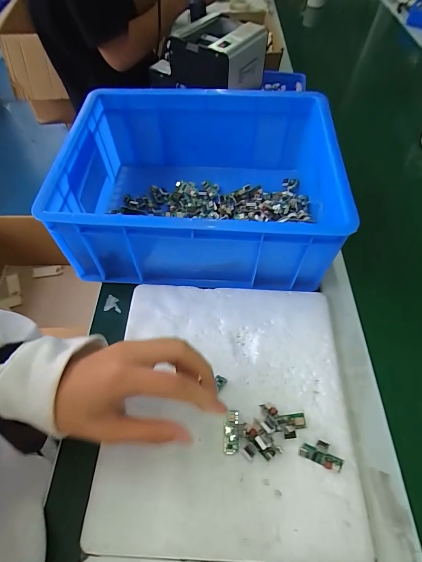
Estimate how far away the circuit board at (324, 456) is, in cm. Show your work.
Opposite edges: (302, 444), (343, 464)
True size ≈ 4.4 cm
Apparent size = √((343 − 302)² + (464 − 444)²) = 46 px
Focal length ≈ 310 px
Depth = focal length × true size / apparent size = 310 × 4.4 / 46 = 29.7 cm
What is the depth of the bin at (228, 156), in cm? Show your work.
Opposite edges: (32, 205), (358, 216)
True size ≈ 44.8 cm
Apparent size = √((358 − 32)² + (216 − 205)²) = 326 px
Depth = focal length × true size / apparent size = 310 × 44.8 / 326 = 42.6 cm
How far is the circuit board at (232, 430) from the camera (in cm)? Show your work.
Opposite edges: (232, 410), (231, 455)
True size ≈ 4.5 cm
Apparent size = √((232 − 231)² + (455 − 410)²) = 45 px
Depth = focal length × true size / apparent size = 310 × 4.5 / 45 = 31.0 cm
